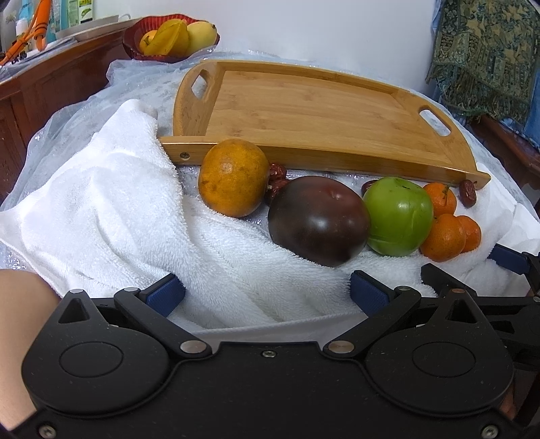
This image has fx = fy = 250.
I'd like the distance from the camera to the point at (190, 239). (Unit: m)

0.133

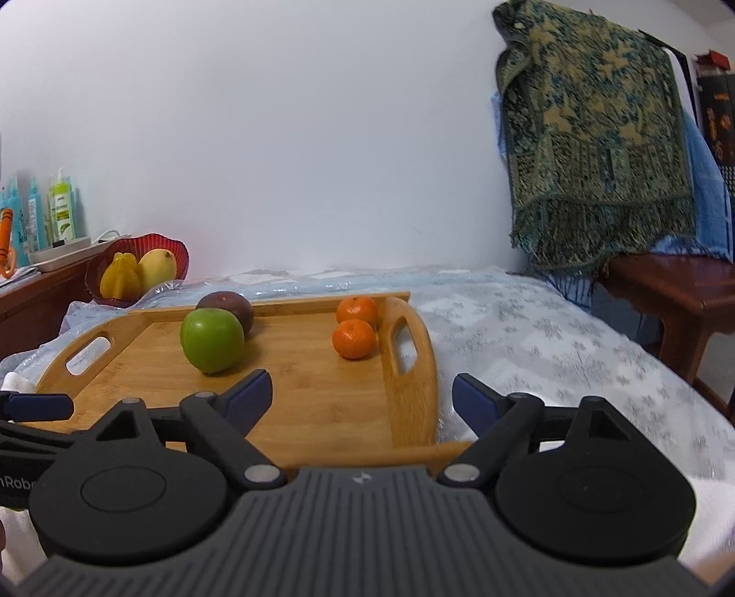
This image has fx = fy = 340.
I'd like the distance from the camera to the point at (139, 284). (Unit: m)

0.484

